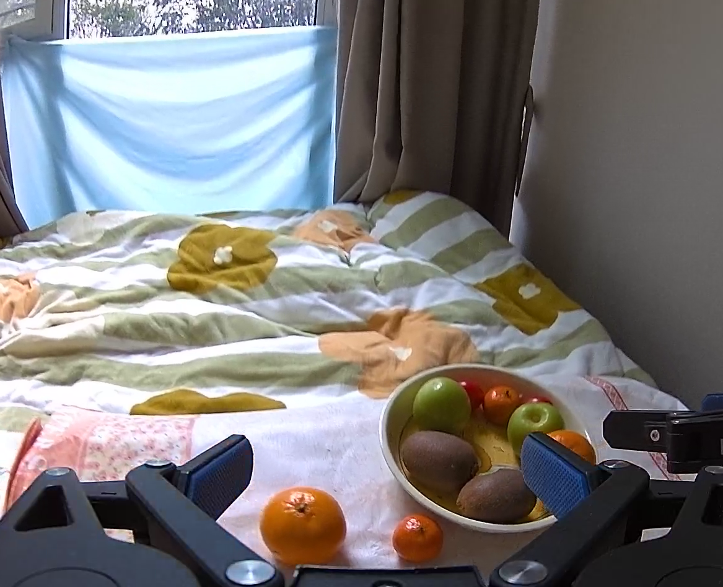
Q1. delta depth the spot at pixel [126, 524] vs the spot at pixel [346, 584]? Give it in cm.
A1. approximately 2.8 centimeters

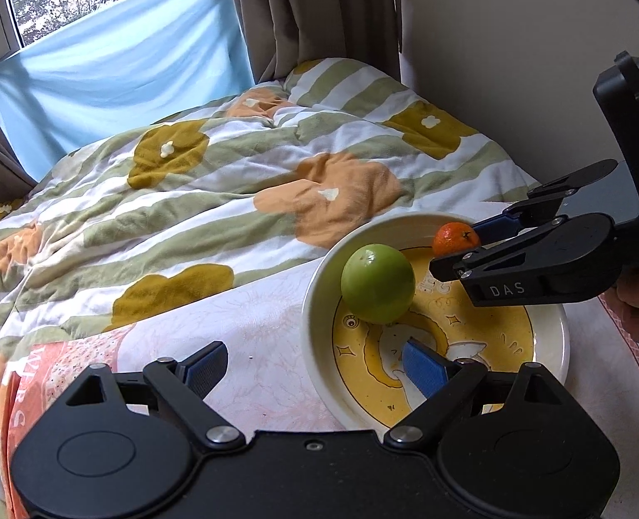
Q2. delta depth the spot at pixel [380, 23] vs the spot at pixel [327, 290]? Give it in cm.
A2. approximately 73.7 centimeters

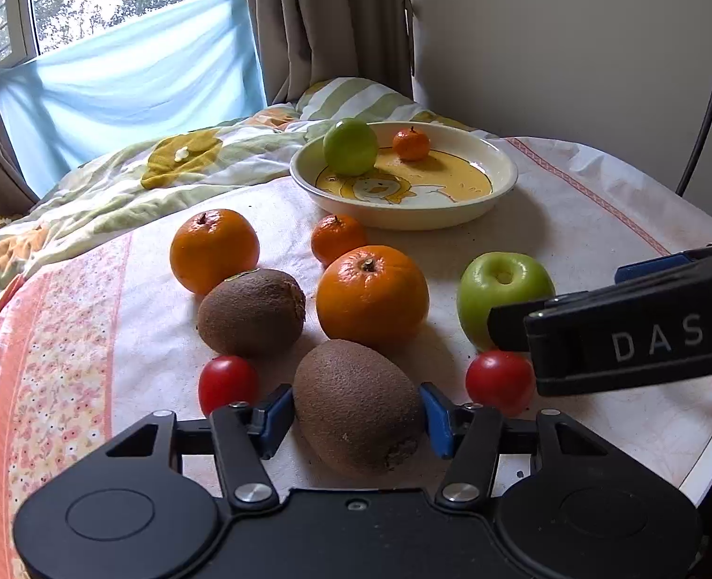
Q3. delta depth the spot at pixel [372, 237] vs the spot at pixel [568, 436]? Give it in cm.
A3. approximately 18.2 centimeters

